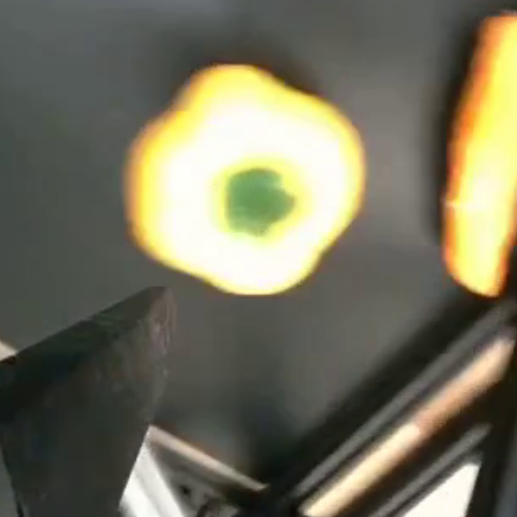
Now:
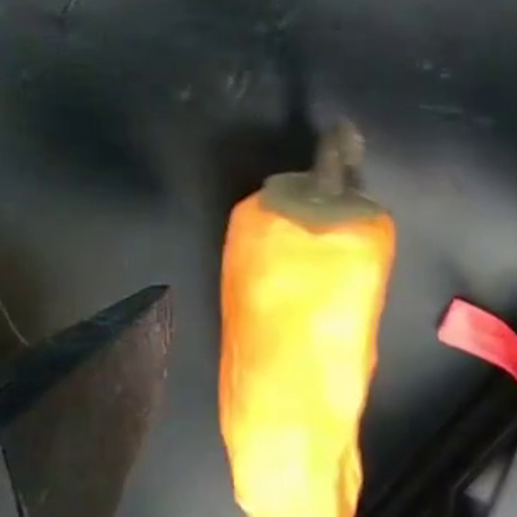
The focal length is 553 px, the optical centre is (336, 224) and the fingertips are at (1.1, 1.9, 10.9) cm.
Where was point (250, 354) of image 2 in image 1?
[492, 94]
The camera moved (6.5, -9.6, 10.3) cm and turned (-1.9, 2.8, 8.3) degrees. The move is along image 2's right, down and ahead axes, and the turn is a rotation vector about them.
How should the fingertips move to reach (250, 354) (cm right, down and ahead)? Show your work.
Same point in image 1: (492, 94)
Lens distortion: small
Corrected for the turn = (492, 94) rotated by (1.9, -2.8, -8.3) degrees = (443, 57)
Disparity in y = 57 - 354 = -297 px
Pixels from centre = 57 - 224 = -167 px
Depth = (focal length · move down - pixels from centre · move ahead) / disparity = (553 · (-9.6) - (-167) · 10.3) / (-297) = (-5308.8 - (-1720.1)) / (-297) = -3588.7 / (-297) = 12.1 cm
Right of the camera = (x - centre x) · depth / focal length = (250 - 336) · 12.1 / 553 = -1.9 cm
Down from the camera = (y - centre y) · depth / focal length = (354 - 224) · 12.1 / 553 = 2.8 cm
Offset = (right, down, depth) - fingertips = (-1.9, 2.8, 12.1) - (1.1, 1.9, 10.9) = (-3.0, 0.9, 1.2) cm
Is that point where the fingertips would close? maybe
